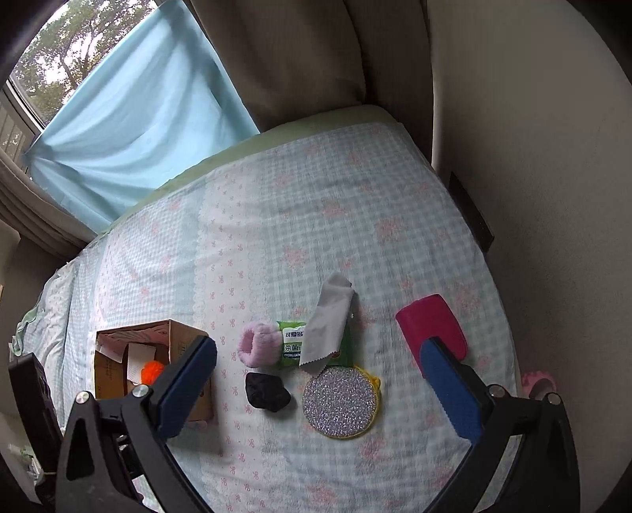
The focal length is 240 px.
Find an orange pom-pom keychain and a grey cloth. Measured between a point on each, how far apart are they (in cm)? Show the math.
Orange pom-pom keychain: at (152, 369), depth ≈ 35.7 cm
Grey cloth: at (326, 326), depth ≈ 31.8 cm
Gap in the image plane ≈ 34.6 cm
Depth gap = 35.7 - 31.8 = 3.9 cm
Total distance = √(gap in the image plane² + depth gap²) = √(34.6² + 3.9²) = 34.8 cm
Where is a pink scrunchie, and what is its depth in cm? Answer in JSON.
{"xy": [260, 341], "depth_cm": 31.9}
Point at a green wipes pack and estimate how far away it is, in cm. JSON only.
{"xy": [292, 332], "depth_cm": 34.1}
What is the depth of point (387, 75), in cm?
48.9
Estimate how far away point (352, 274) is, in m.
0.379
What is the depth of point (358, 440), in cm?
26.9
